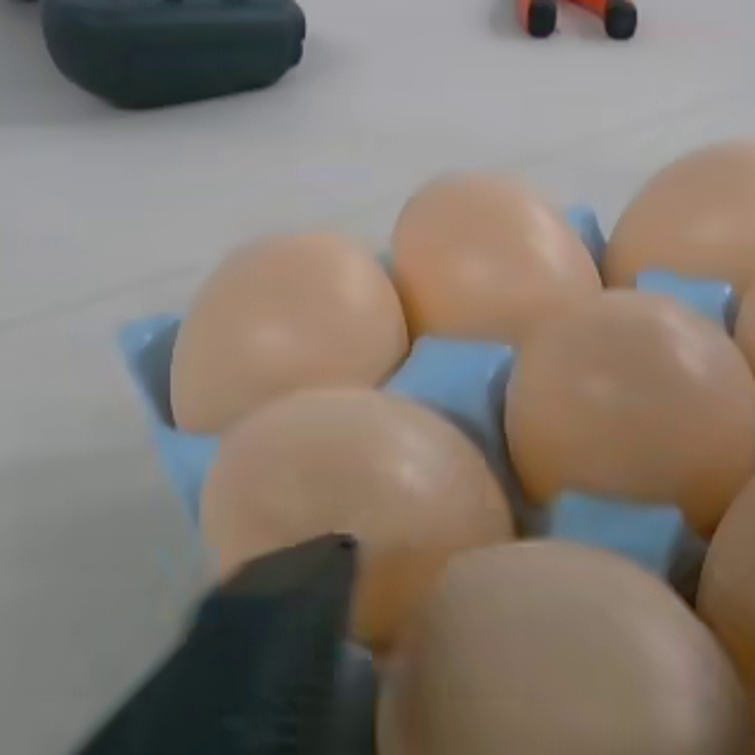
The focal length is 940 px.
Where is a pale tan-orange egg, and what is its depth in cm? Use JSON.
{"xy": [294, 313], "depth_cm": 15.4}
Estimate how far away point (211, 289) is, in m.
0.16
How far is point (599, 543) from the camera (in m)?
0.13
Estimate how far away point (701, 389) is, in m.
0.14
